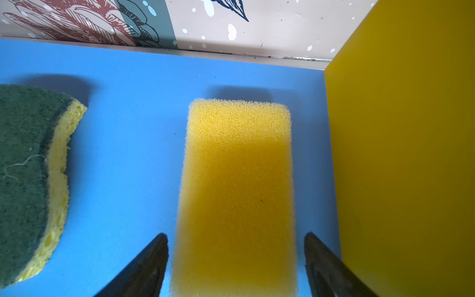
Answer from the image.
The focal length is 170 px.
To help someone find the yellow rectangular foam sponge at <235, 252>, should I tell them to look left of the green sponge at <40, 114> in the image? no
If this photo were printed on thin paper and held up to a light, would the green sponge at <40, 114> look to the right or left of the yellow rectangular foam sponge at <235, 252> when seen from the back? right
